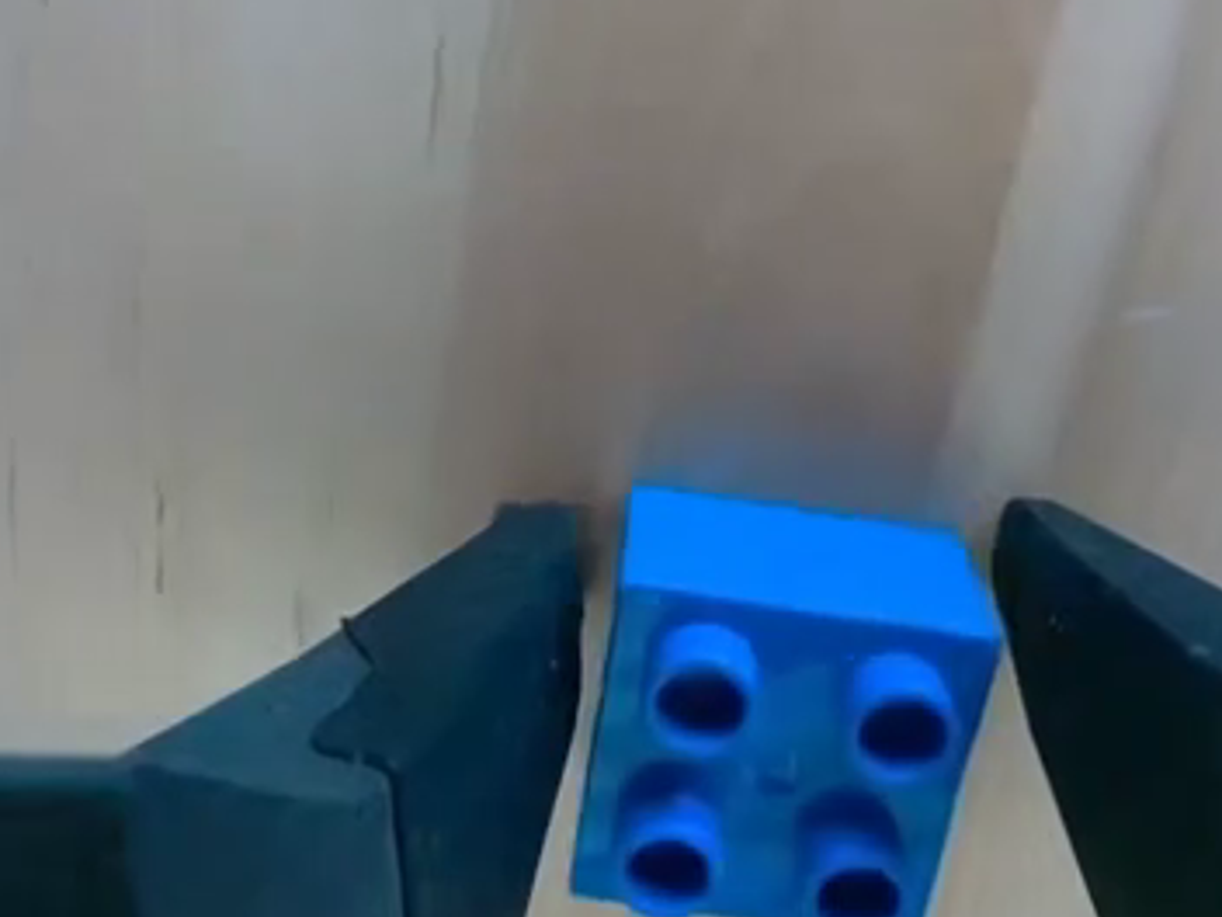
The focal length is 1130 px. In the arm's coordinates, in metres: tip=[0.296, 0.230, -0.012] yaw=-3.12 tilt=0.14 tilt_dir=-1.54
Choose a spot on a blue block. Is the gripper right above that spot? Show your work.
Blue block: pixel (786, 710)
Where the gripper would land: (800, 547)
Error right in the image ≈ -0.003 m
Error up in the image ≈ -0.003 m
Image right, in the arm's axes = (cos(yaw), sin(yaw)) = (cos(-3.12), sin(-3.12)) = (-1.000, -0.022)
Image up, in the arm's axes = (-sin(yaw), cos(yaw)) = (0.022, -1.000)
Move = error right × image right + error up × image up = -0.003 × (-1.000, -0.022) + (-0.003) × (0.022, -1.000) = (0.003, 0.003) m
New position = tip + move = (0.296, 0.230) + (0.003, 0.003) = (0.299, 0.233) m
Distance to move = √(0.003² + 0.003²) = 0.004 m
Lined up (within 0.02 m)? 0.004 < 0.02, so yes
